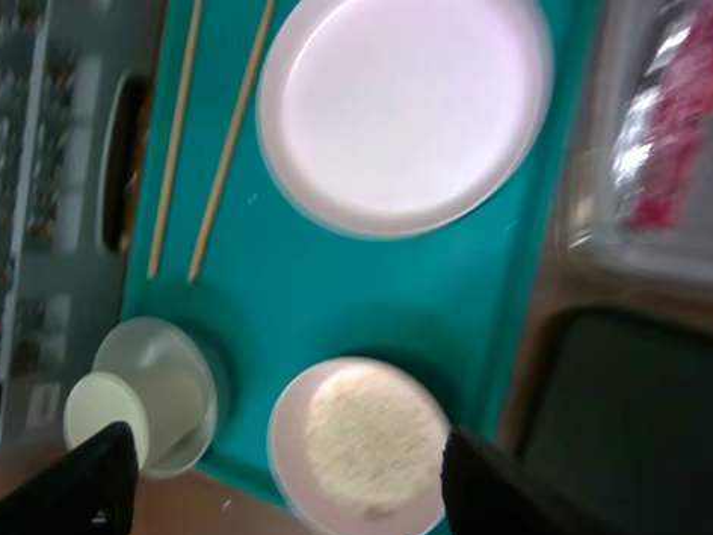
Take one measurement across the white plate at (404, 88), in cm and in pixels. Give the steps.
Real size ≈ 18.4 cm
Opposite edges: (257, 118), (541, 118)
Apparent size = 541 − 257 = 284 px
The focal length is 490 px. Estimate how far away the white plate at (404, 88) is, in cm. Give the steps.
Distance = focal length × real size / apparent size = 490 × 18.4 / 284 = 31.7 cm
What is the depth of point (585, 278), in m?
0.29
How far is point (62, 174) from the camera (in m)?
0.38
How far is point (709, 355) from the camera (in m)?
0.27
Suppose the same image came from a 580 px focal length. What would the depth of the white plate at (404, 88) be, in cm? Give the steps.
Distance = focal length × real size / apparent size = 580 × 18.4 / 284 = 37.6 cm
